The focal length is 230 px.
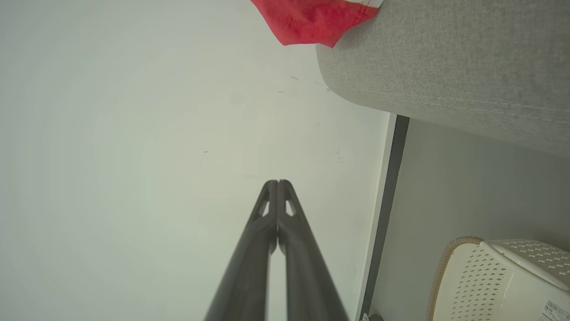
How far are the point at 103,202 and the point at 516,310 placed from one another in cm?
100.8

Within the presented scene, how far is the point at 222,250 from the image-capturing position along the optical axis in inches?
29.26

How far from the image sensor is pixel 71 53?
0.49 meters

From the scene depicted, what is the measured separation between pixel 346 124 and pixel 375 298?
73.6 cm

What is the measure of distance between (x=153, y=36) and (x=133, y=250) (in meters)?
0.62

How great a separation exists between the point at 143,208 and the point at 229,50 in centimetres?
49.8

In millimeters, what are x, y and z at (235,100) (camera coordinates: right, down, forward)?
(-123, -149, 579)

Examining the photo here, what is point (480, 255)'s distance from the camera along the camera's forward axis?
1.240 ft

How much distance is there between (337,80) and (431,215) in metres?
0.48

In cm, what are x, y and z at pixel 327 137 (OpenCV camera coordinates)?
(11.9, -6.3, 64.3)

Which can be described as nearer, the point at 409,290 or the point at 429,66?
the point at 429,66

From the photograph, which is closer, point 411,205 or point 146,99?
point 146,99

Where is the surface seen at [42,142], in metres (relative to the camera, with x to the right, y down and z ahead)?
(-0.602, -0.047, 0.543)

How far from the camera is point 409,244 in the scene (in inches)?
26.89

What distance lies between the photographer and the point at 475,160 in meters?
0.47

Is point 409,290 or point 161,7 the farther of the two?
point 409,290

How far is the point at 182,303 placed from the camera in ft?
2.65

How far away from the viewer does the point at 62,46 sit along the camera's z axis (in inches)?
19.15

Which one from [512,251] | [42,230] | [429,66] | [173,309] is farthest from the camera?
[173,309]

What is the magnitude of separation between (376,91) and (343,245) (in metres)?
0.67

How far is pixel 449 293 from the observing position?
40.1 cm

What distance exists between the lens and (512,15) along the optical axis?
10.6 cm

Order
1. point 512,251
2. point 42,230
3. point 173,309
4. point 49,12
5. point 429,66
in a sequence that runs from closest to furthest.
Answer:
point 429,66 → point 512,251 → point 49,12 → point 42,230 → point 173,309
